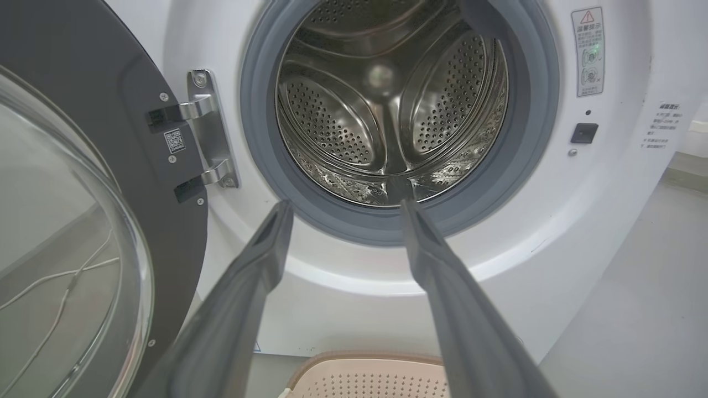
Query: The drum near (386, 105) nearer to the lens than point (514, 59)?
Result: No.
Query: Say the depth of point (184, 151).
Result: 272 millimeters.
Query: How far off is point (165, 247) from whoever took this picture?
Result: 272 millimeters.
